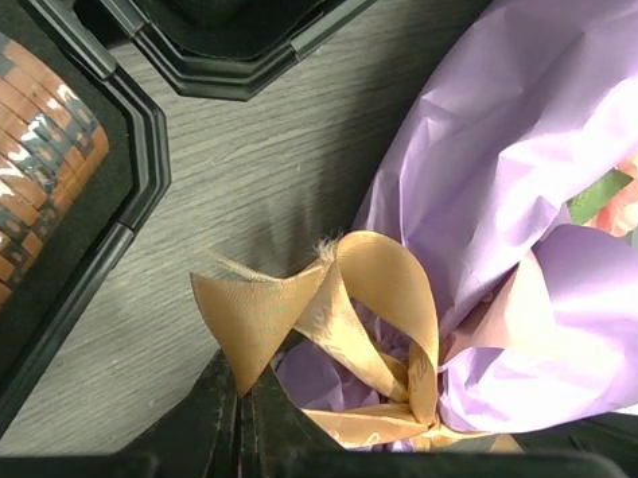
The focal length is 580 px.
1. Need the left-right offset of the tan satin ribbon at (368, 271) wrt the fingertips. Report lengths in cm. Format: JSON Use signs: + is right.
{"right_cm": 4.7}
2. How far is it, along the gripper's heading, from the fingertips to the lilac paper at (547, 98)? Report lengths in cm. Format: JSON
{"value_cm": 11.5}
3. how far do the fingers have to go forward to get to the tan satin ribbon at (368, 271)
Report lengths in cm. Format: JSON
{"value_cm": 5.9}
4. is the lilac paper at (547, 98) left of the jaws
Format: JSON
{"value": false}
